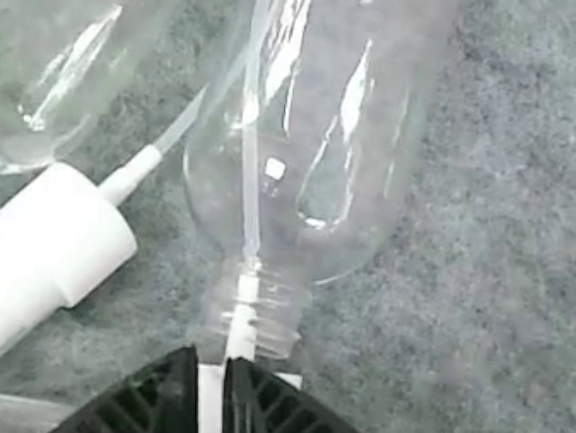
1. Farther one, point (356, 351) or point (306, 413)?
point (356, 351)
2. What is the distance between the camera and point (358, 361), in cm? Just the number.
16
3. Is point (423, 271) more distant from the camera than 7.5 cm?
Yep.
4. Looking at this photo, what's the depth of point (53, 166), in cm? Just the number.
14
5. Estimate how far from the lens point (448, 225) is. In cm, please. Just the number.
17
